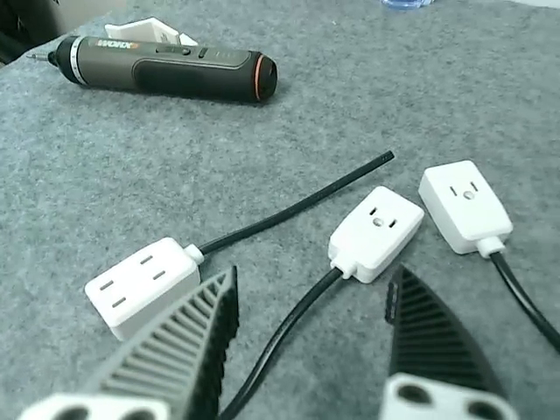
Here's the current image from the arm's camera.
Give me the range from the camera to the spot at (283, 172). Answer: 253 millimeters
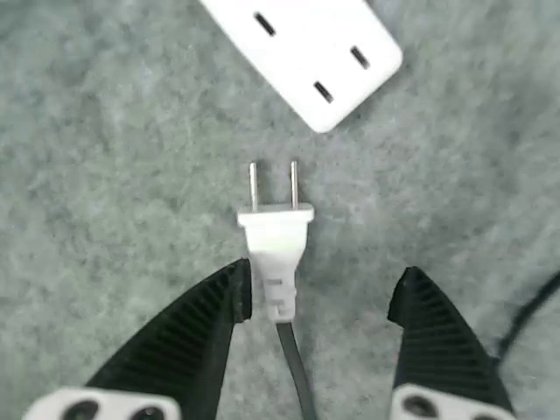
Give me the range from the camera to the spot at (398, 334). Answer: 155 millimeters
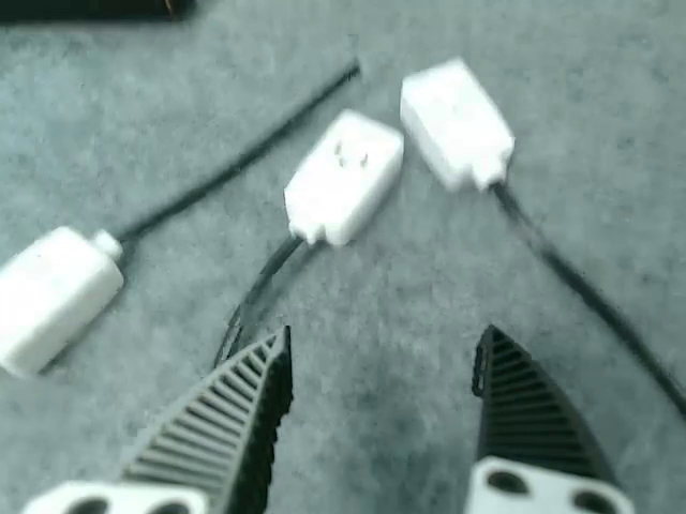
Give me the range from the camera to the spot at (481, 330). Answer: 175 millimeters
